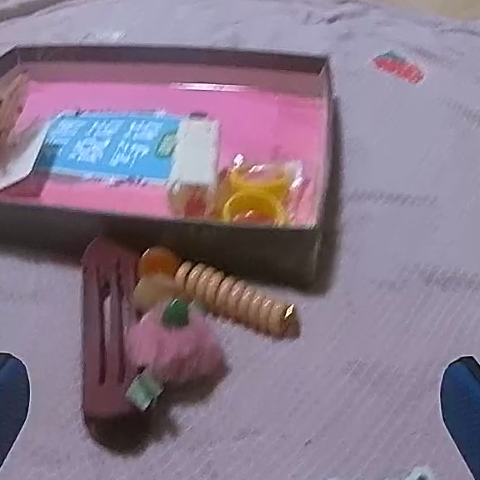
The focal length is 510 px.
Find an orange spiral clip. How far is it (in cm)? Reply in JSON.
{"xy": [222, 295], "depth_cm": 24.5}
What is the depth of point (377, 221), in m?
0.301
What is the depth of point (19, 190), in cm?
32.5
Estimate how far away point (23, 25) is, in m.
0.580
